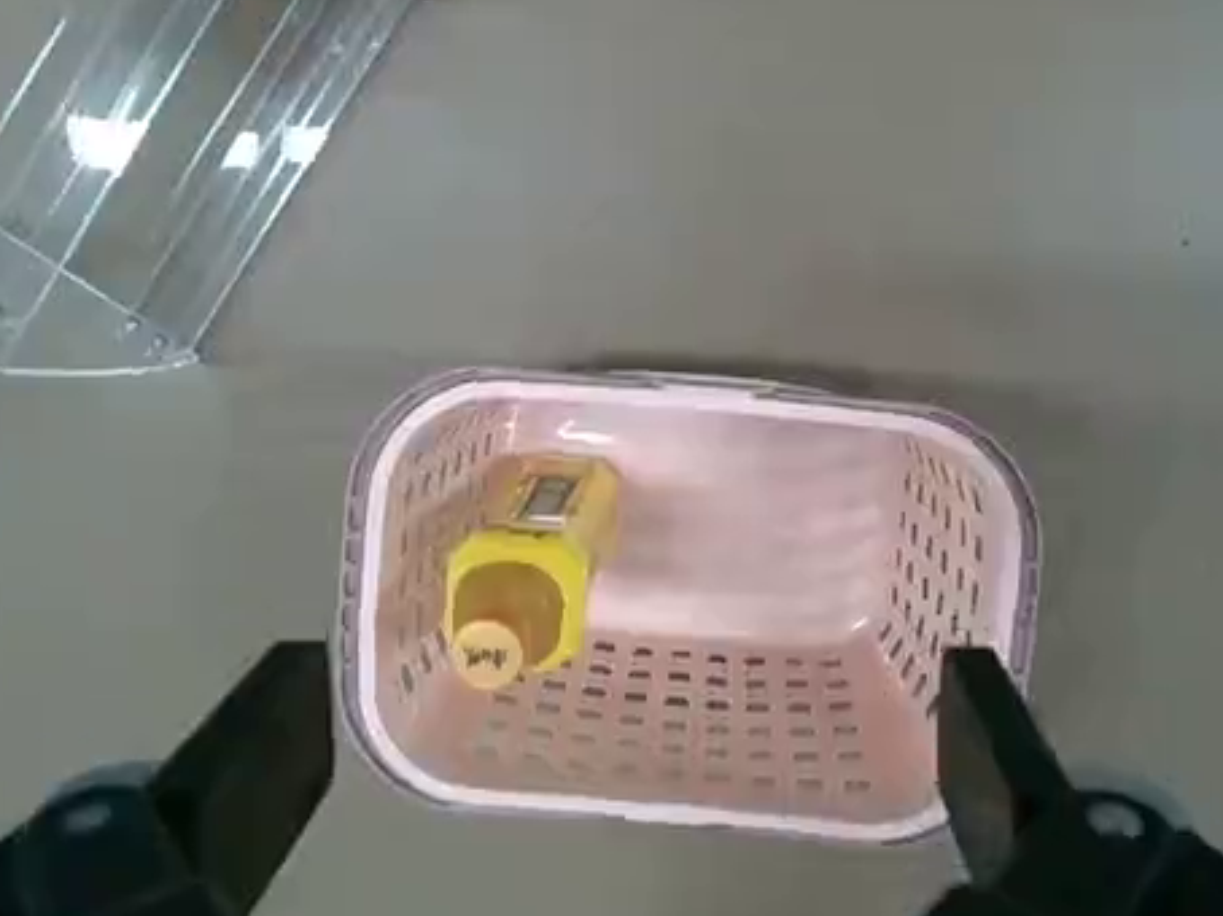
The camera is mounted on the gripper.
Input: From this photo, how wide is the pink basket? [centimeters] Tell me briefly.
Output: The true width of the pink basket is 19.0 cm.
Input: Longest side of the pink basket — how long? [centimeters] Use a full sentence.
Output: The longest visible dimension of the pink basket is 29.7 cm.
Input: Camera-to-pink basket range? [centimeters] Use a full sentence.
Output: Along the camera's viewing axis, the pink basket is 61.6 cm out.
